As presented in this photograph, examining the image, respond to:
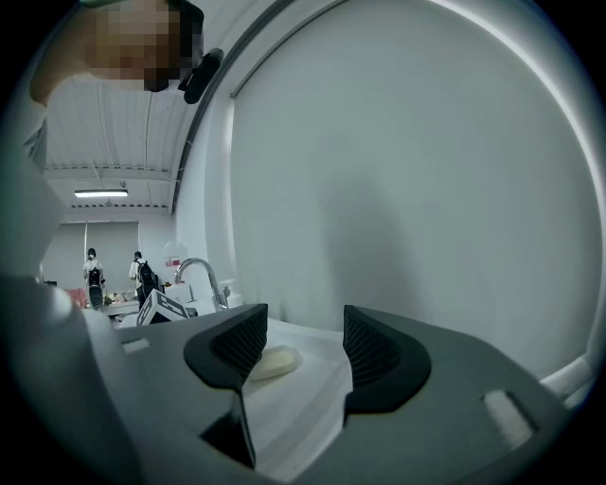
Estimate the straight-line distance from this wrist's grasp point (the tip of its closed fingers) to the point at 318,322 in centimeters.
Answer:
39.7

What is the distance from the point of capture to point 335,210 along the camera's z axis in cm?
39.4

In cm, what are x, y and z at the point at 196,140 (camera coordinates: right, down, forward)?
(-122.8, -110.3, 120.3)

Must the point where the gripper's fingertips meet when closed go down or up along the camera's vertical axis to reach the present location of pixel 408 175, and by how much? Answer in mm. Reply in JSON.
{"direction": "up", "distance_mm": 198}

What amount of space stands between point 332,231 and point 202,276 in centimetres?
88.8

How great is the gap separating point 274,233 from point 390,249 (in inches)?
16.20

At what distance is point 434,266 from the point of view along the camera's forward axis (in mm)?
246

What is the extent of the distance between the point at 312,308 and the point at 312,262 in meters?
0.15

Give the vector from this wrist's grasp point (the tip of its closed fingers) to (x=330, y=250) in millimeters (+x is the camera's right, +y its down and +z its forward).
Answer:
(83, -16, 299)

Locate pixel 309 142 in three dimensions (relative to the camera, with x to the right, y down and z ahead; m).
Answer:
(0.016, -0.334, 0.447)

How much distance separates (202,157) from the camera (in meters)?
0.82

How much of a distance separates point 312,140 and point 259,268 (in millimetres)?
559

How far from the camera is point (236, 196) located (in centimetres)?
77.5

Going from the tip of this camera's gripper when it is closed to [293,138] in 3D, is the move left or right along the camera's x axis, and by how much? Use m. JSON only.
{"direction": "left", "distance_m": 0.039}

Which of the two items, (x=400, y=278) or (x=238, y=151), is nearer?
(x=400, y=278)

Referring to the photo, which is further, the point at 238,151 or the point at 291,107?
the point at 238,151

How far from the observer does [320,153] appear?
42.1cm

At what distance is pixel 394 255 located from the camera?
30.1 centimetres

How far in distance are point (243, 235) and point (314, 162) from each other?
0.50m

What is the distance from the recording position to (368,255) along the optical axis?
33.9 cm

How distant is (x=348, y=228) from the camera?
14.63 inches

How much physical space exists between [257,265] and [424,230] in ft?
2.07

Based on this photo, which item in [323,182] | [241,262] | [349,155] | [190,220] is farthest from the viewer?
[190,220]

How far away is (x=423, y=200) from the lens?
25.8cm

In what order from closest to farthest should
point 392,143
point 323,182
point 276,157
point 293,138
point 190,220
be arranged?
1. point 392,143
2. point 323,182
3. point 293,138
4. point 276,157
5. point 190,220

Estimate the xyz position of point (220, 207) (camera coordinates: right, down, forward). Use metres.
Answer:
(-0.506, -0.179, 0.775)

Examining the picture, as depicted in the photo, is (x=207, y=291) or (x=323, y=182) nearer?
(x=323, y=182)
